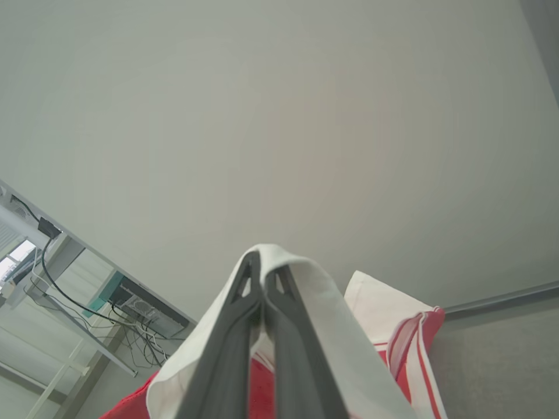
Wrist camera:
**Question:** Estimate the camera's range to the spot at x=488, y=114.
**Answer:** Estimated at 369 mm.

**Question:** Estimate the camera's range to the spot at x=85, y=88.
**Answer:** Estimated at 447 mm.

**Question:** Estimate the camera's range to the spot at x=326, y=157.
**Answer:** Estimated at 456 mm.

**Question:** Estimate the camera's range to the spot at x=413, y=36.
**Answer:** Estimated at 338 mm.

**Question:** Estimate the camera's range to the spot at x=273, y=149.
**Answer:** Estimated at 465 mm.

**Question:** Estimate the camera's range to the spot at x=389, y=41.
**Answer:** Estimated at 346 mm.

